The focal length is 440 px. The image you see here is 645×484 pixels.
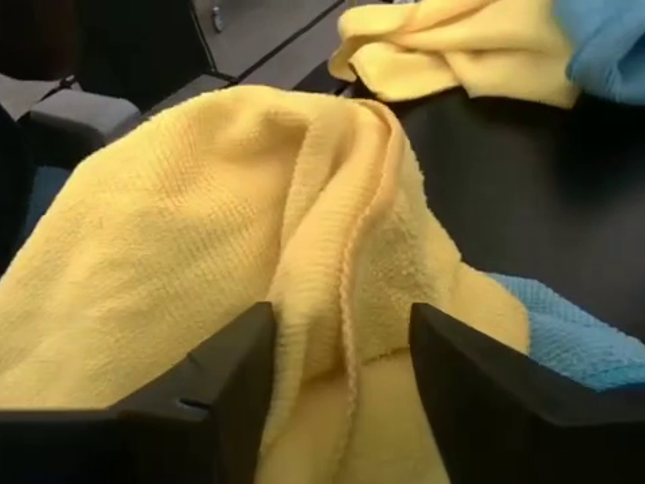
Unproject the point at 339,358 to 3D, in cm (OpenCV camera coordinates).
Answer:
(0.4, 2.8, 10.4)

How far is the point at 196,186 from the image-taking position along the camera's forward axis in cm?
12.3

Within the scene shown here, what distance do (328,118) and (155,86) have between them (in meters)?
2.619

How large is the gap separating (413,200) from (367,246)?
2.1cm

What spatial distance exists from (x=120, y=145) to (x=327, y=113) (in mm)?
61

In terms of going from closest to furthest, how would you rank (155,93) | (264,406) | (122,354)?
(264,406)
(122,354)
(155,93)

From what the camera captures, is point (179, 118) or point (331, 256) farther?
point (179, 118)

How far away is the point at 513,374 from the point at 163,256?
0.088m

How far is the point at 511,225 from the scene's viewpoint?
205 mm

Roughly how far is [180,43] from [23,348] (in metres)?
2.756

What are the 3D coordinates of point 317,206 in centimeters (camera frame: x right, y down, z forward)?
(-0.1, -0.9, 11.5)

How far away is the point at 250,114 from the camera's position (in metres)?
0.128

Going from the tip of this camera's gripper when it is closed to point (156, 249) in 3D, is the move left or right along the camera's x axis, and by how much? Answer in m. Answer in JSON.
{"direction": "left", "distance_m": 0.050}

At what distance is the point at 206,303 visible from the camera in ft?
0.384

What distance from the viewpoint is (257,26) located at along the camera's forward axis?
3.083m

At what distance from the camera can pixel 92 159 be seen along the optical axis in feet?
0.408

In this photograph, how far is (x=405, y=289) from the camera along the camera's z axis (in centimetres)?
11.6

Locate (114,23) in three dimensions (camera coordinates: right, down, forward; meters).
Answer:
(-1.063, -1.117, 2.165)

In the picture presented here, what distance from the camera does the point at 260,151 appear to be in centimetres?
12.9

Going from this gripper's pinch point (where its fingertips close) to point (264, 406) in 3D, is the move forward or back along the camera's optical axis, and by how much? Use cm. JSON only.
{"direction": "back", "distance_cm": 2.1}

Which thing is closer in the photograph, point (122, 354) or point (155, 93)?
point (122, 354)

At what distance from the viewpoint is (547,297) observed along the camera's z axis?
14.5 centimetres

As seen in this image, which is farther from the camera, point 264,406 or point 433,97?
point 433,97

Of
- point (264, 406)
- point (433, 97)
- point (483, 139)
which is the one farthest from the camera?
point (433, 97)

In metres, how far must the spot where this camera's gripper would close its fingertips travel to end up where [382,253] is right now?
0.019

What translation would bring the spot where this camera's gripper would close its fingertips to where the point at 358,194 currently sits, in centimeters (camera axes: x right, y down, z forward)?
(0.3, -3.1, 0.4)

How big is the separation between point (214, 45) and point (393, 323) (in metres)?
3.301
